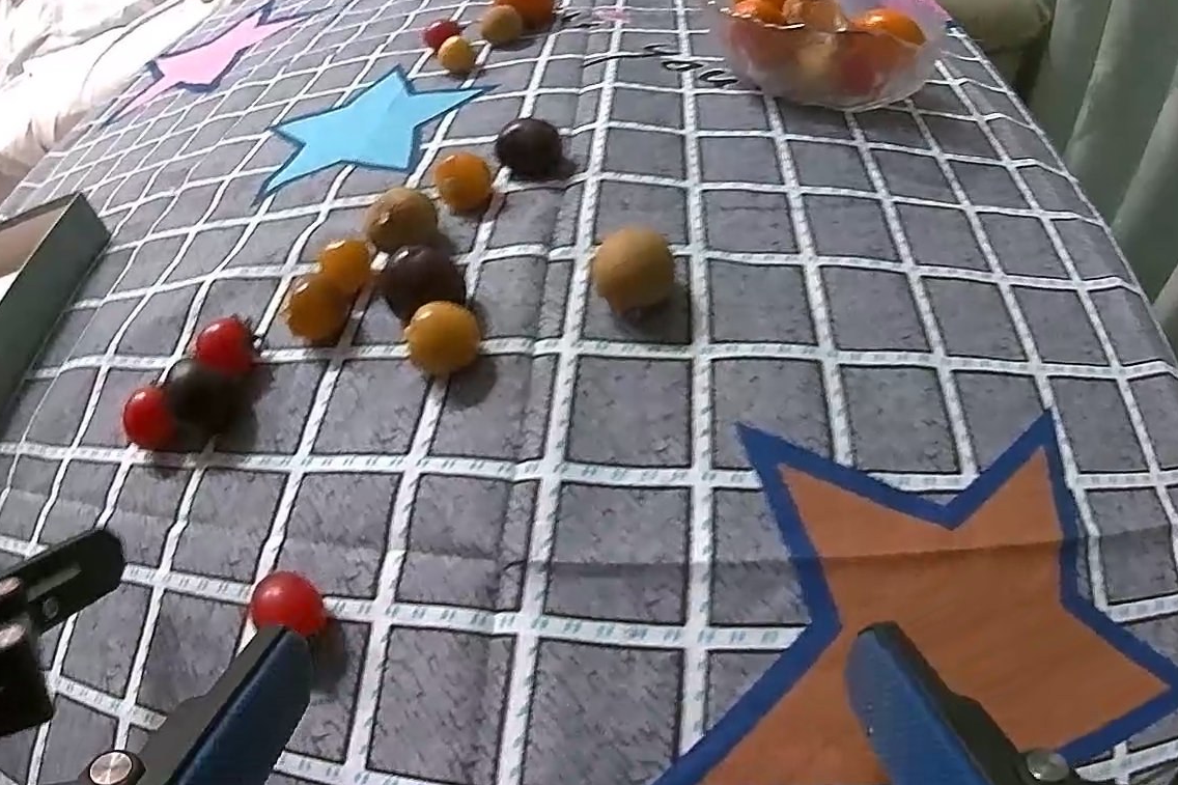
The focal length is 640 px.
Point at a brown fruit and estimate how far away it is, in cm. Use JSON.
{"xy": [634, 270], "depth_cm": 18.0}
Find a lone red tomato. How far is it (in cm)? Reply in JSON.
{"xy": [288, 601], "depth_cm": 14.0}
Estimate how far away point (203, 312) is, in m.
0.220
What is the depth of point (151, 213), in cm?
27.7
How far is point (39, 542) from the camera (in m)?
0.172
